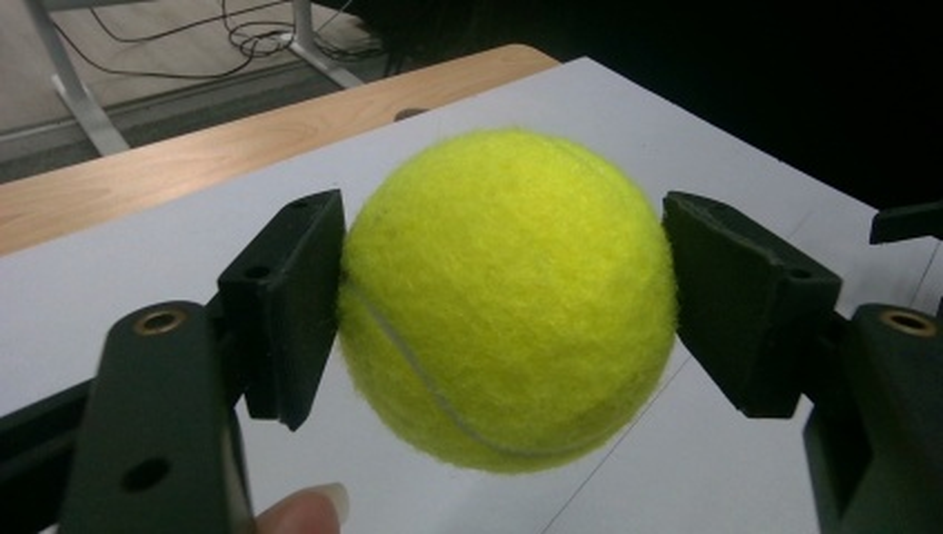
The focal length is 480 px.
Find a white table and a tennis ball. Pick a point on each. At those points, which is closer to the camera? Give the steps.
White table: at (134, 290), depth ≈ 26.1 cm
Tennis ball: at (505, 299), depth ≈ 8.2 cm
Compare the depths: 8.2 < 26.1
Answer: tennis ball
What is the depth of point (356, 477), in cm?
21.1
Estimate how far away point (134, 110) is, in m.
1.472
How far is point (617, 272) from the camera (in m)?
0.086
